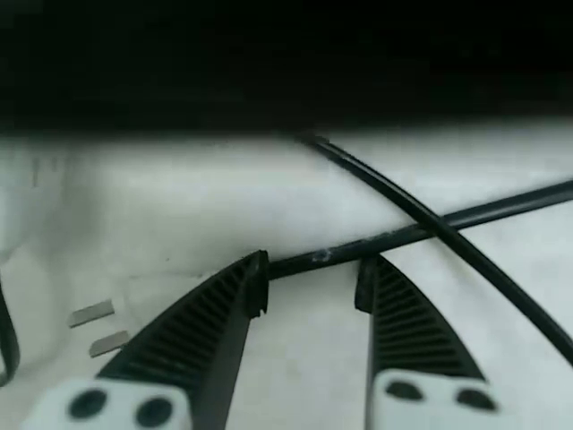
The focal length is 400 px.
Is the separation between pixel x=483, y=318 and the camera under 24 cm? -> yes
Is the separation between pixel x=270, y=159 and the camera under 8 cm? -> no
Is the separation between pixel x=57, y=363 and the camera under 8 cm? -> no
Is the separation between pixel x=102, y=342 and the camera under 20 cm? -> yes
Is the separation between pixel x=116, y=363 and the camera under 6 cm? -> no
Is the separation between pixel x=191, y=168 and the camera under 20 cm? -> yes
